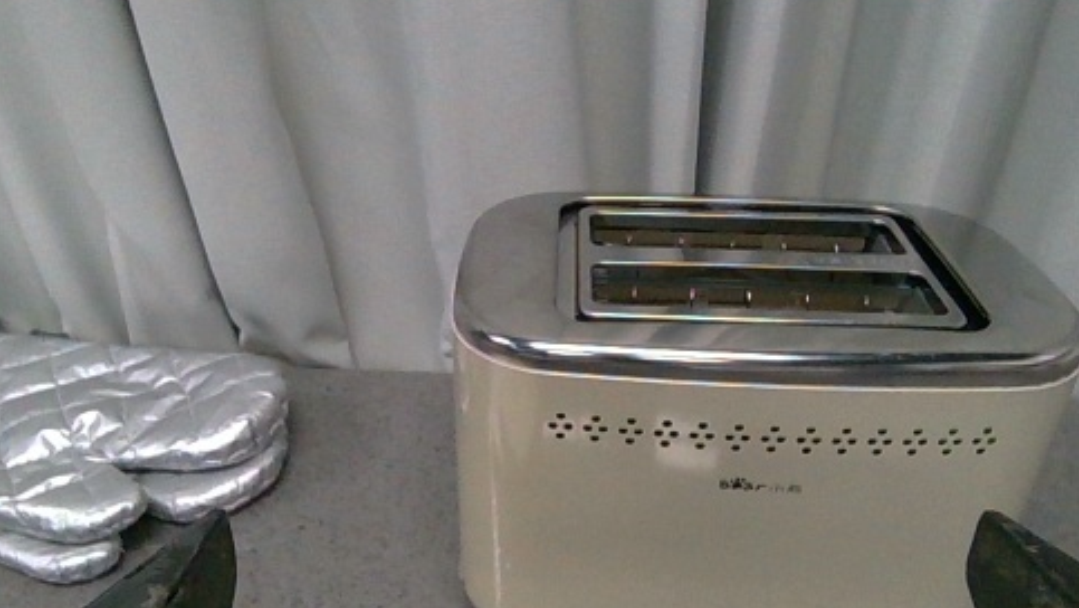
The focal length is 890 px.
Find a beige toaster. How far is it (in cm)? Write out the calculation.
Position in the image: (747, 419)
Endpoints: (457, 424), (1049, 442)
Size in pixels = sqrt((1049 - 457)^2 + (442 - 424)^2) = 592 px
Actual size: about 23.3 cm
Distance from the camera = focal length * actual size / size in pixels = 890 * 23.3 / 592 = 35.0 cm
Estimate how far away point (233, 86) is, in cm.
52.5
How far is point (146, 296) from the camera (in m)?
0.610
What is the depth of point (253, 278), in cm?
59.4
